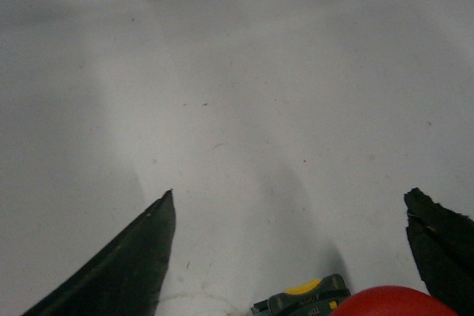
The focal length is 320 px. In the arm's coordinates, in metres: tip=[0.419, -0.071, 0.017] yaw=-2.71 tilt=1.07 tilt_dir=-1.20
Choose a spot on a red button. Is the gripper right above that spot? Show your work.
Red button: at (391, 305)
Where the gripper would land: (271, 241)
Gap right in the picture: about 0.014 m
Gap up in the picture: about -0.029 m
Picture right, in the arm's axes = (cos(yaw), sin(yaw)) = (cos(-2.71), sin(-2.71)) = (-0.908, -0.418)
Picture up, in the arm's axes = (-sin(yaw), cos(yaw)) = (0.418, -0.908)
Move = gap right * picture right + gap up * picture up = 0.014 * (-0.908, -0.418) + (-0.029) * (0.418, -0.908) = (-0.025, 0.020) m
Goal = tip + move = (0.419, -0.071) + (-0.025, 0.020) = (0.394, -0.051) m
Distance to move = sqrt((-0.025)^2 + 0.020^2) = 0.032 m
Lined up (within 0.02 m)? 0.032 >= 0.02, so no
